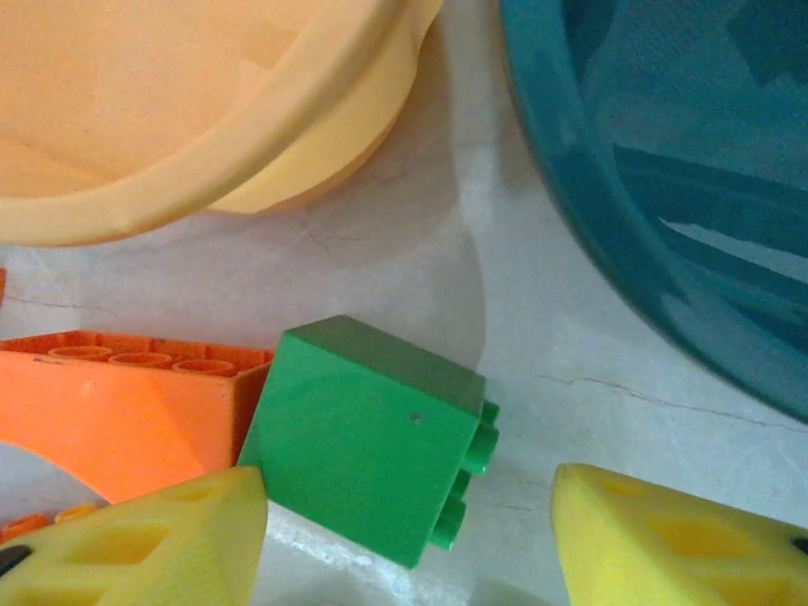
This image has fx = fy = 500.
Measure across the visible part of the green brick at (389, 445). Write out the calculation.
True size ≈ 4.2 cm
Edge pixels: (264, 391), (467, 480)
Size in the image = √((467 − 264)² + (480 − 391)²) = 222 px
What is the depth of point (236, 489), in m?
0.081
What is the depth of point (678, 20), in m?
0.101
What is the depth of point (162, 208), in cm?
5.6
